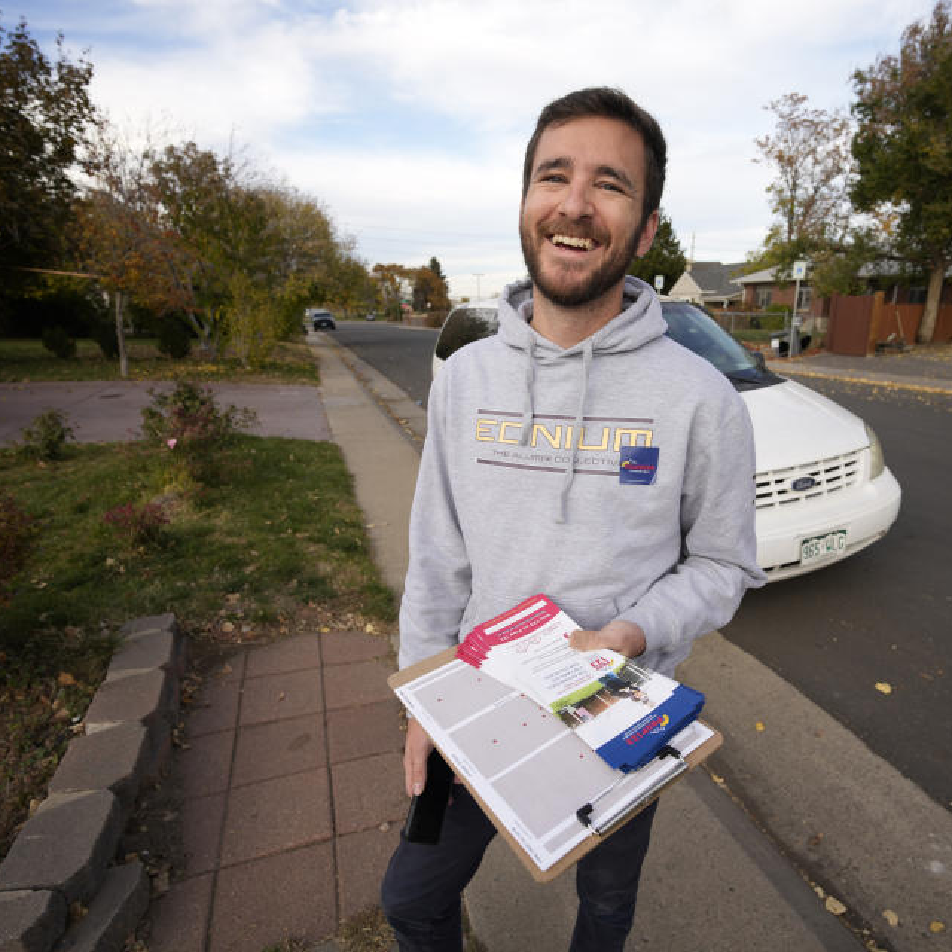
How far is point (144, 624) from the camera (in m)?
3.174
